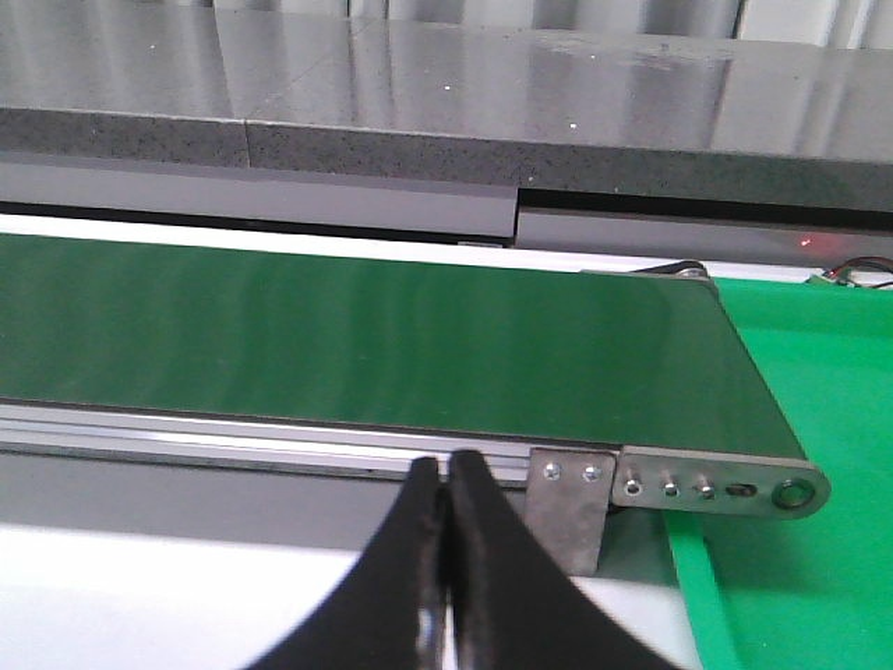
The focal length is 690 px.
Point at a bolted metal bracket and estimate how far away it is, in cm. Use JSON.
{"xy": [568, 482], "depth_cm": 27.5}
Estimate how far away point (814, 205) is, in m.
0.541
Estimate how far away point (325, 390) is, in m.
0.292
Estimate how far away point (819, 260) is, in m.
0.582
